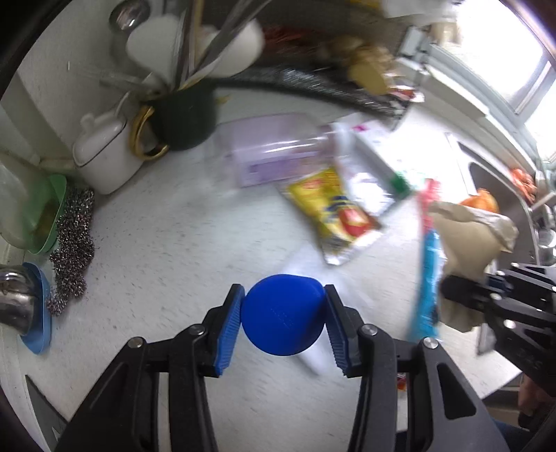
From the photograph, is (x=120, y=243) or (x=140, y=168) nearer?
(x=120, y=243)

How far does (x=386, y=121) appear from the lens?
0.27 metres

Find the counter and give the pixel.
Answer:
(173, 243)

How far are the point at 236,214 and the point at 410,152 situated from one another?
258mm

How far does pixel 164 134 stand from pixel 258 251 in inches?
6.08

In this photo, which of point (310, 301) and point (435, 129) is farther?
point (435, 129)

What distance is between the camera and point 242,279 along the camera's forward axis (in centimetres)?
17.6

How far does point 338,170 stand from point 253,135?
10.1cm

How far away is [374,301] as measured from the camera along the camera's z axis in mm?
175

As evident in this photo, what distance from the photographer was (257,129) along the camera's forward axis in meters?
0.18

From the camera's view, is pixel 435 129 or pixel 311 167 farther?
pixel 435 129

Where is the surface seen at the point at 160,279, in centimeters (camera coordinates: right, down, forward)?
(-11.0, 4.3, 16.8)

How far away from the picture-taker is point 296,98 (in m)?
0.26

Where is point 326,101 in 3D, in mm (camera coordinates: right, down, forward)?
(69, -195, 265)

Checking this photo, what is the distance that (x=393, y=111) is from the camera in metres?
0.24

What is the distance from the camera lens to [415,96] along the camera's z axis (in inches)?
8.54

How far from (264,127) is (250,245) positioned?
0.11 meters

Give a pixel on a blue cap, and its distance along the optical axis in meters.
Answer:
(283,313), 0.102 meters

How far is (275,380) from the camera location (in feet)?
0.48
